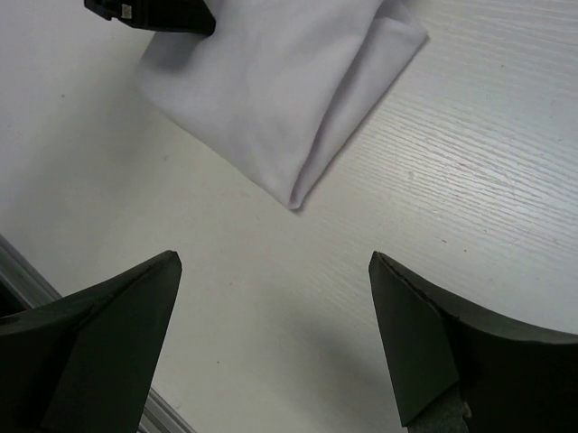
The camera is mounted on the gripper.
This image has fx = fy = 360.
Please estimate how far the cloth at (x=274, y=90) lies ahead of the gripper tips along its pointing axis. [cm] 19.4 cm.
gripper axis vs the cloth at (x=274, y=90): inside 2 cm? No.
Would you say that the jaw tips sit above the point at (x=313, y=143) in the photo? No.
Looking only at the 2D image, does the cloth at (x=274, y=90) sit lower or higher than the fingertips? Higher.
